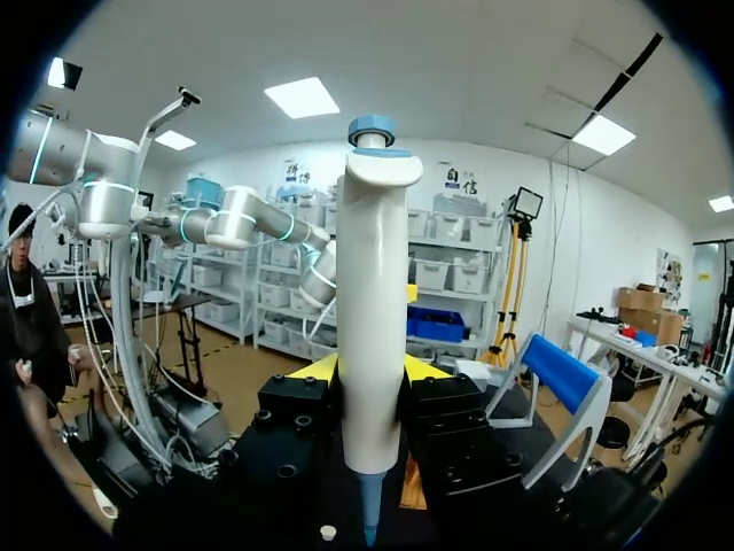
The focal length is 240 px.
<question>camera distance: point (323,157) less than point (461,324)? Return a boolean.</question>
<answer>False</answer>
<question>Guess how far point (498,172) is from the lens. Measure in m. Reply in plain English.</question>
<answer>That's 2.33 m.</answer>
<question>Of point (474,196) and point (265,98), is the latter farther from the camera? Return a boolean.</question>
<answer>False</answer>
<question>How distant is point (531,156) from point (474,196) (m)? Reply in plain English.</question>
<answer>approx 1.01 m</answer>
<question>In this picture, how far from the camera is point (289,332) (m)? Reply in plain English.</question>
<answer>2.31 m, roughly.</answer>
